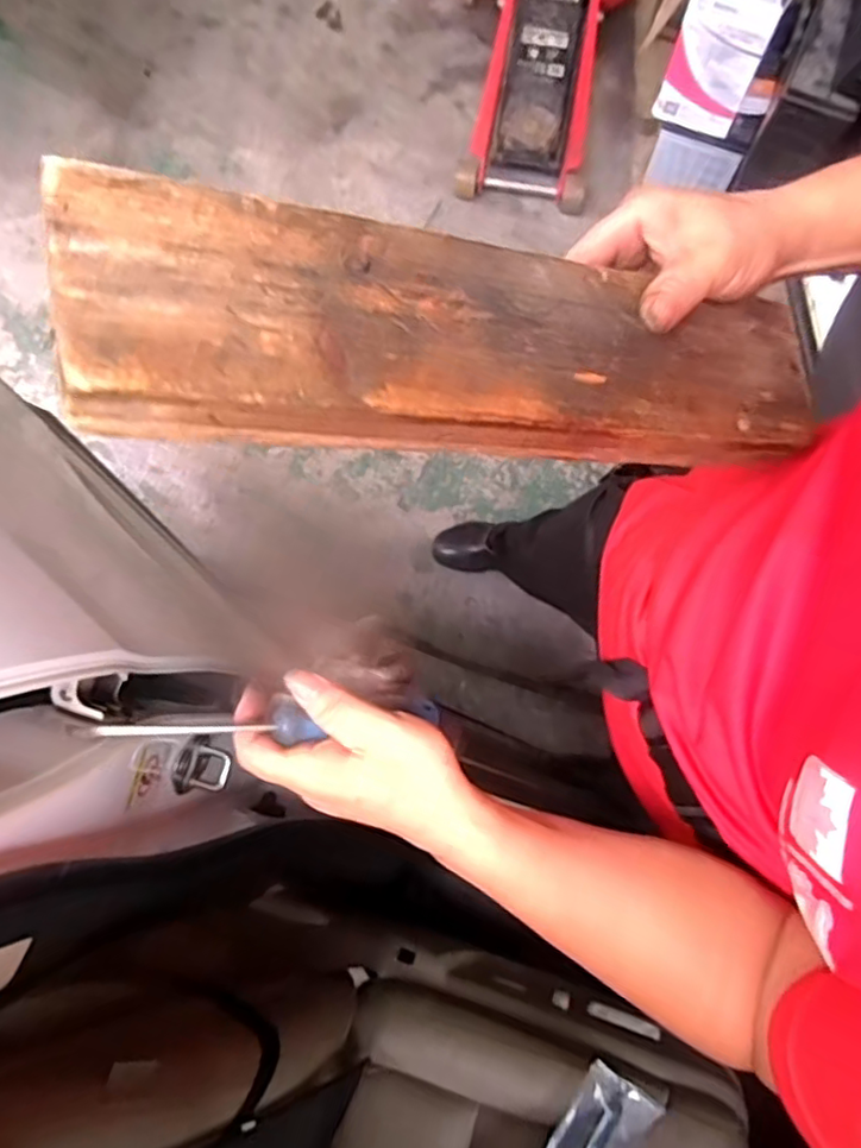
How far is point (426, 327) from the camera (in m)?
0.330
